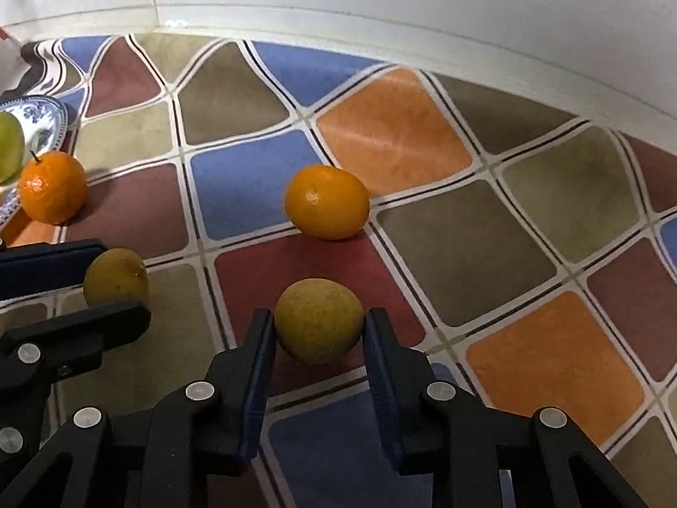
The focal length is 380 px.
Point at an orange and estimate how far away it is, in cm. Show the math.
Location: (325, 201)
Endpoints: (286, 192), (368, 213)
Span in pixels = sqrt((368 - 286)^2 + (213 - 192)^2) = 85 px
Actual span: about 3.6 cm
Depth = focal length * actual span / span in pixels = 380 * 3.6 / 85 = 16.1 cm
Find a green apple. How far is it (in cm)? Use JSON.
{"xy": [2, 134], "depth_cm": 17.9}
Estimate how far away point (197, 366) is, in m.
0.130
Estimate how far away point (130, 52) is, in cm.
25.1
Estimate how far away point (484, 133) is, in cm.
18.5
